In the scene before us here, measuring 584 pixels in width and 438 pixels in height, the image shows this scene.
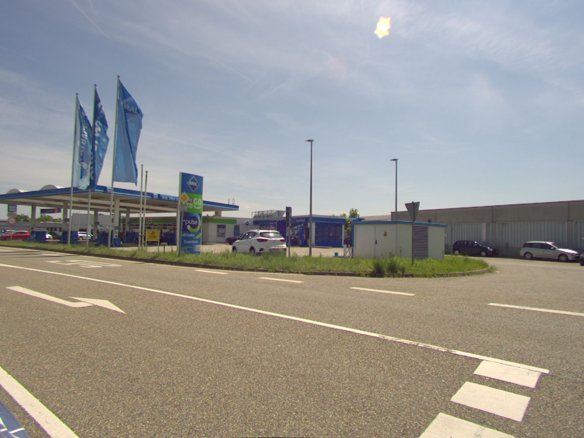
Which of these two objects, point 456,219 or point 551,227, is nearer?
point 551,227

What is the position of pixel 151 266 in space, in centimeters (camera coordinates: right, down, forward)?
(-569, 186, 1449)

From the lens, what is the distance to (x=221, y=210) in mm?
48037

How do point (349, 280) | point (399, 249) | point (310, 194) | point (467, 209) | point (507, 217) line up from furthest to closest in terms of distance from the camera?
point (467, 209), point (507, 217), point (310, 194), point (399, 249), point (349, 280)

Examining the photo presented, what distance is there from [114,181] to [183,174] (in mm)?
6675

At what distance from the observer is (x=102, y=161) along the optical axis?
21979 millimetres

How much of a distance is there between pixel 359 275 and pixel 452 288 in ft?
10.1

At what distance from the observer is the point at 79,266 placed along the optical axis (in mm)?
13570

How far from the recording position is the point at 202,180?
56.3ft

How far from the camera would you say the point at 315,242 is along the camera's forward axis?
44.9 m

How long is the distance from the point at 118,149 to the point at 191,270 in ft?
36.7

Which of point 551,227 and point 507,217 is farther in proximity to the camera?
point 507,217

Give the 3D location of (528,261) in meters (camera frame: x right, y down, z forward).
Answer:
(18.93, 3.30, 30.10)

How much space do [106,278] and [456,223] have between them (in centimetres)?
3563

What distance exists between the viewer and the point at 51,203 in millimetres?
45355

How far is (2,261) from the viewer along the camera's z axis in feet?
51.7

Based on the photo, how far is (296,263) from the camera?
45.3ft

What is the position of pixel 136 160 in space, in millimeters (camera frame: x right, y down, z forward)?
(-9129, -3359, 20917)

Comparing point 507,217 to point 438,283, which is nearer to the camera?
point 438,283

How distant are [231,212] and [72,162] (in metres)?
29.2

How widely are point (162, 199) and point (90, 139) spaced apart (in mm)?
16046

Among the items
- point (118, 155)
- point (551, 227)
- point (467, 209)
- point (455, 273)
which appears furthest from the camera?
point (467, 209)

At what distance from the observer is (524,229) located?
33.1 m
